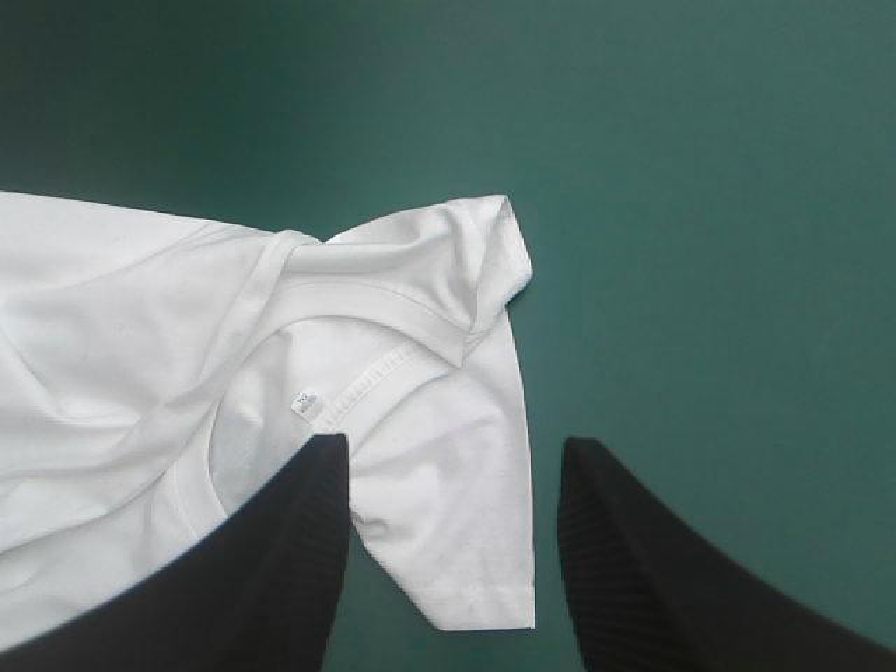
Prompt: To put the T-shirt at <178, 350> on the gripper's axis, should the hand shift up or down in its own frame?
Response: Shift down.

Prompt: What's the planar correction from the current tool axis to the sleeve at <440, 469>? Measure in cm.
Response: Move the gripper 1 cm left and 15 cm down.

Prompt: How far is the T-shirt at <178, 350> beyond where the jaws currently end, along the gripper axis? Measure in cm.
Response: Something like 27 cm.

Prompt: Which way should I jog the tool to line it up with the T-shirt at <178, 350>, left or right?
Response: Going by the photo, left.

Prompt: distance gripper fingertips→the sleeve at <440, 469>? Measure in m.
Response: About 0.27 m from the sleeve at <440, 469>.

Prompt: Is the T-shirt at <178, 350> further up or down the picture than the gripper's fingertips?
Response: The T-shirt at <178, 350> is further up in the picture.

